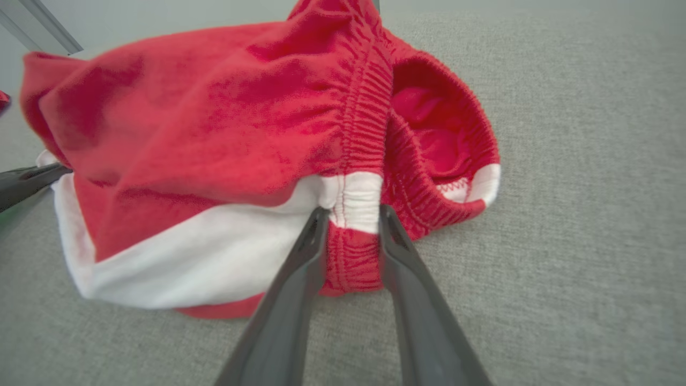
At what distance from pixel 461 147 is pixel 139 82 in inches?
5.80

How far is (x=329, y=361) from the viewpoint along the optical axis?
0.094 m

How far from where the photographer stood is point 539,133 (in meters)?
0.134

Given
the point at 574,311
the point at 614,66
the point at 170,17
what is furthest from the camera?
the point at 170,17

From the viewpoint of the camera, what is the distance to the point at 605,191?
111 millimetres

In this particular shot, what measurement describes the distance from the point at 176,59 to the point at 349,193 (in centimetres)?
9.8

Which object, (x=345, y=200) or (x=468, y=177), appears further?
(x=468, y=177)

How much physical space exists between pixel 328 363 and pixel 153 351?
0.249 ft

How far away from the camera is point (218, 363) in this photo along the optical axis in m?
0.100

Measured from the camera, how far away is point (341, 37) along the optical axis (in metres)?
0.099

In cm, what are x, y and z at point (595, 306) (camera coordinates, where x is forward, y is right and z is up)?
(8.9, 8.8, -4.0)

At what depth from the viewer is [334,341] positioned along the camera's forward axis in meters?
0.097

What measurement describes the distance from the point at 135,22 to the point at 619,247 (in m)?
1.058

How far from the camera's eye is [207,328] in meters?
0.108

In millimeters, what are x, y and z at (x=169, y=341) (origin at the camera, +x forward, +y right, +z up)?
(108, -73, -63)

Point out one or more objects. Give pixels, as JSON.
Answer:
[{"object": "garment", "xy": [214, 123]}]

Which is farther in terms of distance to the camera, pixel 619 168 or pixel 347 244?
pixel 619 168

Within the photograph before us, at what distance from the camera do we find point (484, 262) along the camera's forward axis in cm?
10.3
